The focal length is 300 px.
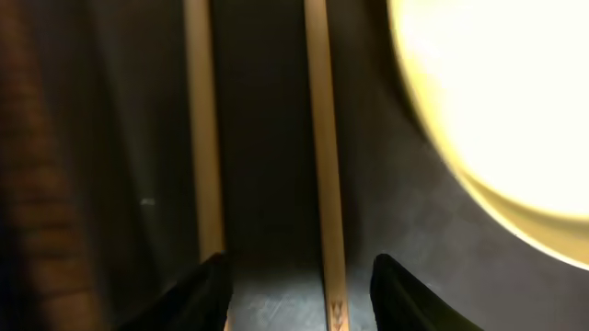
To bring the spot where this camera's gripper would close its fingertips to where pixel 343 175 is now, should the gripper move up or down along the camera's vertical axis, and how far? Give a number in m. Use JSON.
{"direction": "up", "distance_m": 0.030}

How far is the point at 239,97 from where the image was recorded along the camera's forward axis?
0.101m

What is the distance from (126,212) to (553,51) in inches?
6.22

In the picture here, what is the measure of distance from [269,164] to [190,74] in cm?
4.0

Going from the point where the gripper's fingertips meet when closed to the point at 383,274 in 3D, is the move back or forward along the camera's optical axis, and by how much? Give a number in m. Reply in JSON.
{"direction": "back", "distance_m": 0.019}

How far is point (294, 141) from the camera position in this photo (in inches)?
4.06

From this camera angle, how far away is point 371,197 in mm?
106

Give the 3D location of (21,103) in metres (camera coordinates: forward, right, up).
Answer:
(0.095, -0.088, 0.020)

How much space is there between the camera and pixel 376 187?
0.106 m

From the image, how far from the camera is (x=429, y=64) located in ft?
0.320

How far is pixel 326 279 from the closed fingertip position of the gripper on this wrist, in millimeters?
17

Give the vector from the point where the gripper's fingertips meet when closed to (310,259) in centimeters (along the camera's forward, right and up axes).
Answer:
(1.1, 0.6, 0.0)

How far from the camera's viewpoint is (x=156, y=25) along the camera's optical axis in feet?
0.320

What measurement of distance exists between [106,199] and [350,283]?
0.089m

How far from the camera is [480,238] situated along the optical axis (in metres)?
0.110

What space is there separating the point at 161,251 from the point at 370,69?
95 mm

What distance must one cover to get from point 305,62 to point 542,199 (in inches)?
3.83

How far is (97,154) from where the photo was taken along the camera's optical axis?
98 mm

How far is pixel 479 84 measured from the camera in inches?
3.97

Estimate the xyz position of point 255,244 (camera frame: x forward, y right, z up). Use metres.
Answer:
(0.104, -0.014, -0.027)

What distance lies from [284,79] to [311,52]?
1.3cm

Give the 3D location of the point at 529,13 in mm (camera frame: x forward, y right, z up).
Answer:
(102, 80, 53)
